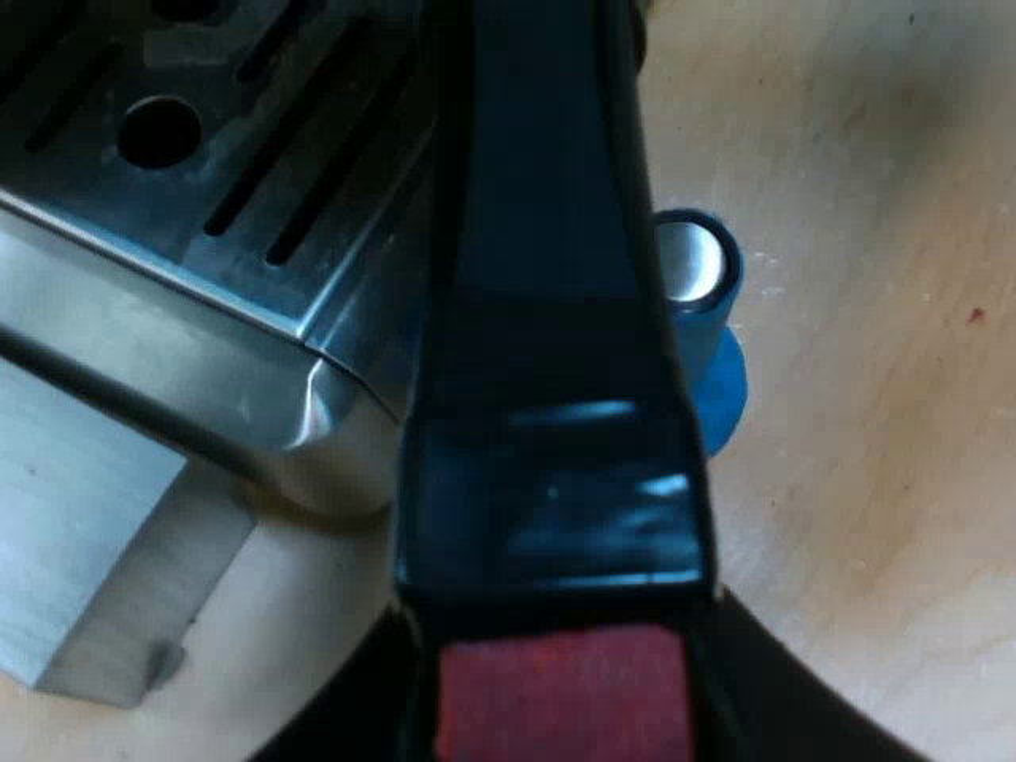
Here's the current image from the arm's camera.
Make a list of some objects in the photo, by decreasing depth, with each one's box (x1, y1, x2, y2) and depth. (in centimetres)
blue plastic disc: [692, 327, 748, 457], 23.8 cm
metal block: [0, 360, 254, 706], 18.9 cm
dark blue cylinder: [654, 210, 745, 392], 18.9 cm

